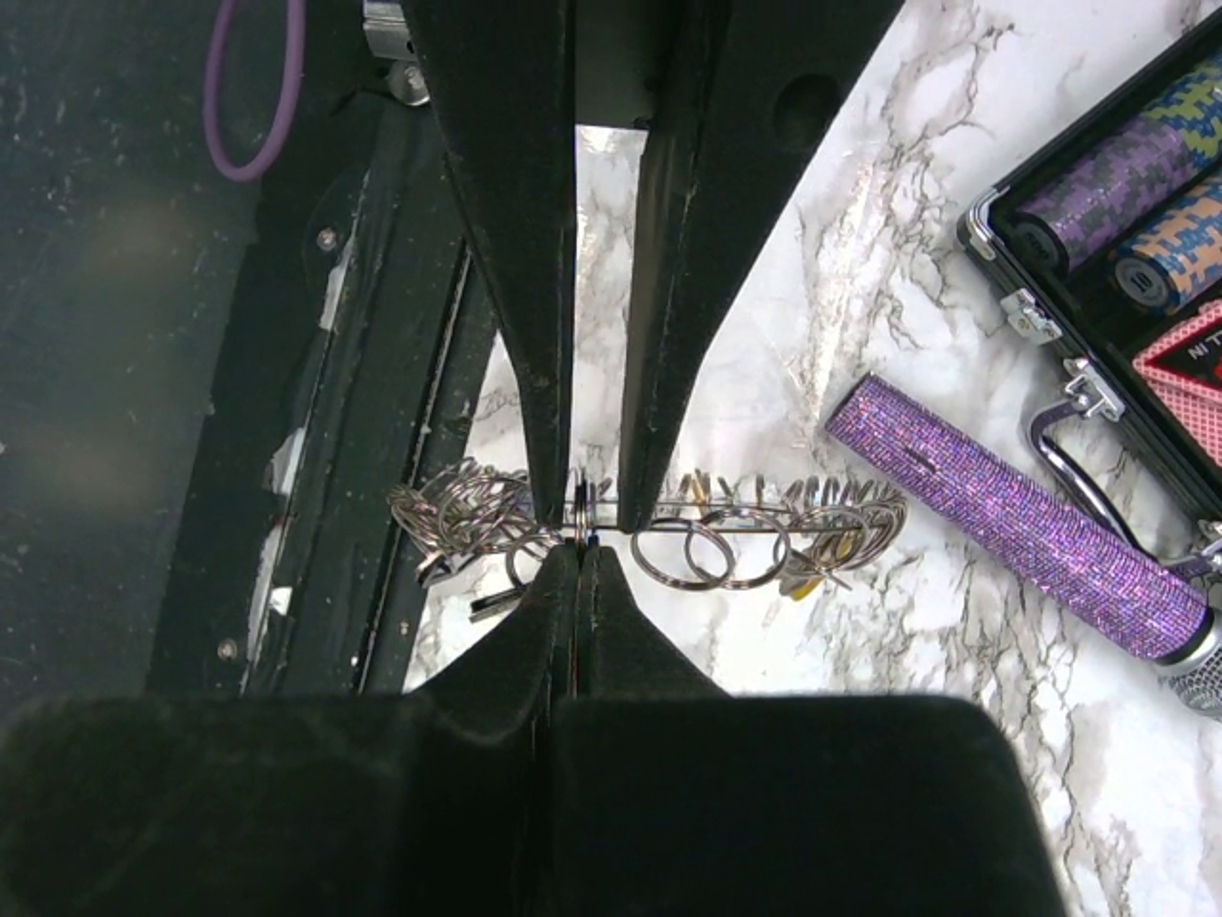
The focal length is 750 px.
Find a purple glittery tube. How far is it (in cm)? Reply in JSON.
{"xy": [1104, 581], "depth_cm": 33.5}
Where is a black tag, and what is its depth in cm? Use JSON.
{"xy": [1190, 352], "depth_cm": 35.1}
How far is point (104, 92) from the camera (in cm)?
43.7
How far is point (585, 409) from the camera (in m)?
0.405
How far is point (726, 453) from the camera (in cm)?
39.6
